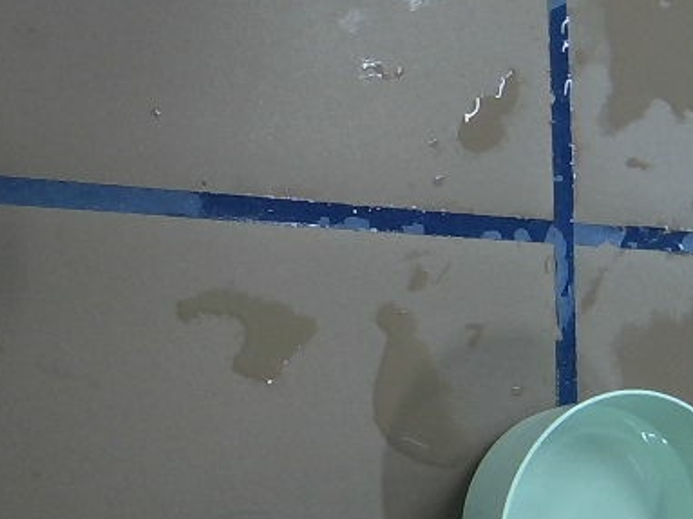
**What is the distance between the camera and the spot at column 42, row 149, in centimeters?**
28.8

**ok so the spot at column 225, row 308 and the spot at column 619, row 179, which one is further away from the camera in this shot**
spot at column 619, row 179

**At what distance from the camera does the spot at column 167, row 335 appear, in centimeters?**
30.1

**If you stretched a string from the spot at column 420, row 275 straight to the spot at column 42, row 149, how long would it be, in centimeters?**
15.4

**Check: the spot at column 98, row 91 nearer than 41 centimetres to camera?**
yes

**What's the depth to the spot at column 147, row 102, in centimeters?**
30.5

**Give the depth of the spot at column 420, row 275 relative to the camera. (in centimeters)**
34.3

